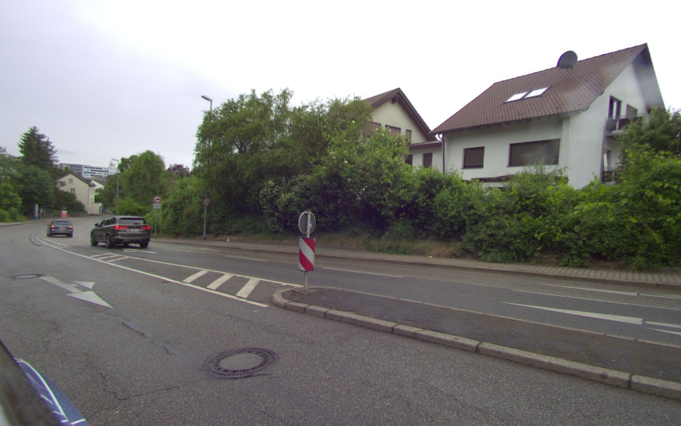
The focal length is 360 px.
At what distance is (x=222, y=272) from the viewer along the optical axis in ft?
34.0

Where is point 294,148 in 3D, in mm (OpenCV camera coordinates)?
(-2918, -3900, 22510)

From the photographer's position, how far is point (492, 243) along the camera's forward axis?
1356 cm

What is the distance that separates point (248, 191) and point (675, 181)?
21.8m

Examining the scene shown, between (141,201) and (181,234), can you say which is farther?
(141,201)

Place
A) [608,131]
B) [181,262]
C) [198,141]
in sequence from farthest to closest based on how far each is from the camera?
[198,141] → [608,131] → [181,262]

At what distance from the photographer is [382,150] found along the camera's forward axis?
16677 millimetres

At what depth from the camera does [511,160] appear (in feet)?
72.9

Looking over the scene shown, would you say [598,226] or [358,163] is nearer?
[598,226]

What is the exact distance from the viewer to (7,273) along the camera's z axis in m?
10.0

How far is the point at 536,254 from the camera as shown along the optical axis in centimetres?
1262

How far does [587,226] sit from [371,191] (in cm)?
823

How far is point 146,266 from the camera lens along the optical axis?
11.5m

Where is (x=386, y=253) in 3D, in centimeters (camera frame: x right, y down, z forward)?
(205, 175, 1614)

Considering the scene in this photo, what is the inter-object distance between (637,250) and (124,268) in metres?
15.4

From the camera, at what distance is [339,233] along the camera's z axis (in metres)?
18.9

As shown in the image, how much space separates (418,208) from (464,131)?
11.2 m

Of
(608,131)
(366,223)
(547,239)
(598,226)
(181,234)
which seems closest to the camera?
(598,226)

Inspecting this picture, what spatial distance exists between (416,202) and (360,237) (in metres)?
3.20

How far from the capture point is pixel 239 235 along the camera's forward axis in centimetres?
2453

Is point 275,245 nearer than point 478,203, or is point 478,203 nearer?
point 478,203

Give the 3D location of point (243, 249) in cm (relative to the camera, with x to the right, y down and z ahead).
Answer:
(-536, 197, 1986)

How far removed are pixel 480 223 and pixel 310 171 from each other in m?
10.0
